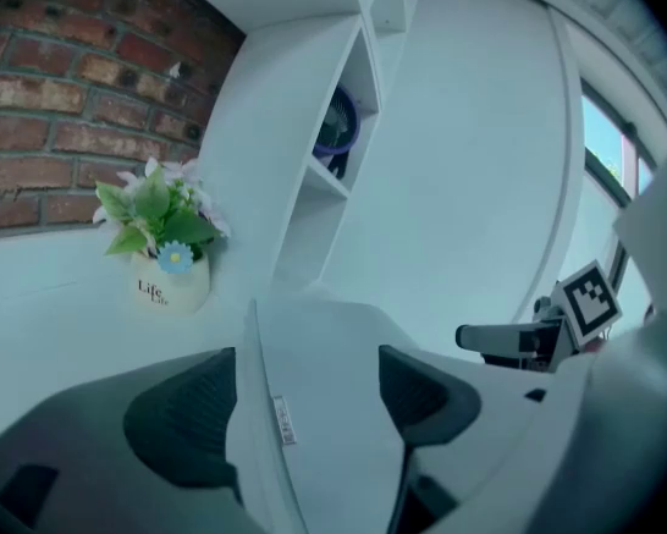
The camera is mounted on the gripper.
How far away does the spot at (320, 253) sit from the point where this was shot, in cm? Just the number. 50.4
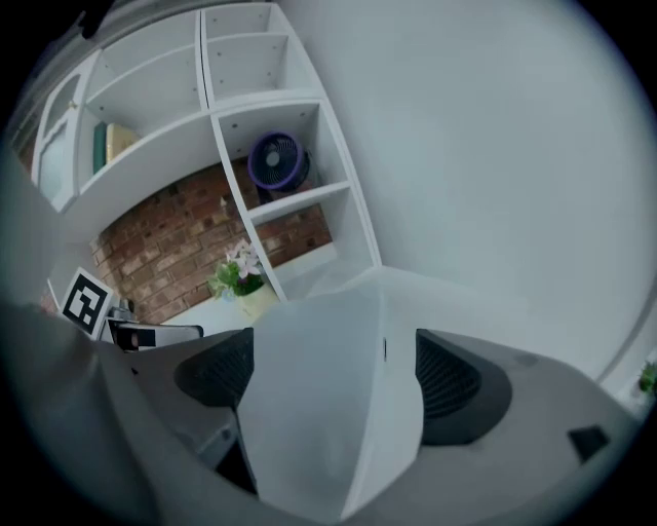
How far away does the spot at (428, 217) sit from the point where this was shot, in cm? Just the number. 35.4
